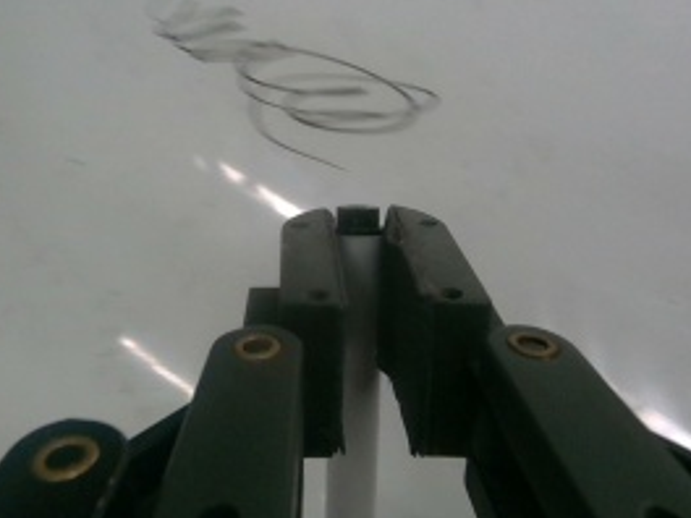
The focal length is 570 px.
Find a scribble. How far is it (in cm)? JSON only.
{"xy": [304, 82], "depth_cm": 20.0}
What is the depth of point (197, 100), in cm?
20.8
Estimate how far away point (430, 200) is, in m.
0.18
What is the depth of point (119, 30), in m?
0.23
